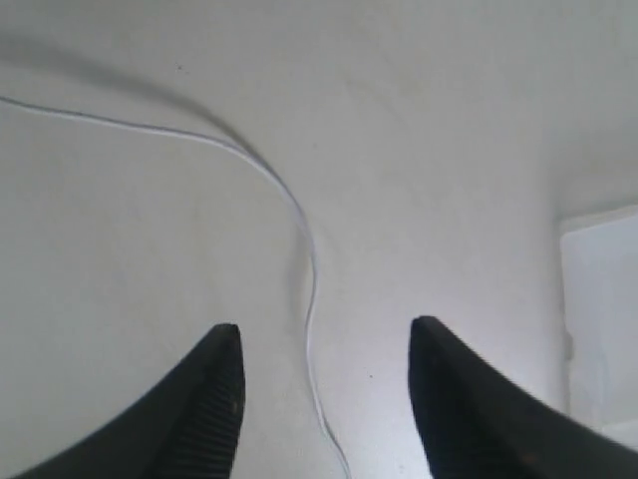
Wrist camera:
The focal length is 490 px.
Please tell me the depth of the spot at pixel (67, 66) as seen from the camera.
Maybe 5.8in.
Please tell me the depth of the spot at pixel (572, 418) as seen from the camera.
Maybe 8.7in.
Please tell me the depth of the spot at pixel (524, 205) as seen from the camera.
Maybe 6.9in.
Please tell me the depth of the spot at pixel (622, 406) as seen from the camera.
Maybe 8.7in.
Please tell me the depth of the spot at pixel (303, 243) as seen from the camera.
Maybe 7.0in.
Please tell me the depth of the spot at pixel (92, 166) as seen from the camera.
Maybe 6.3in.
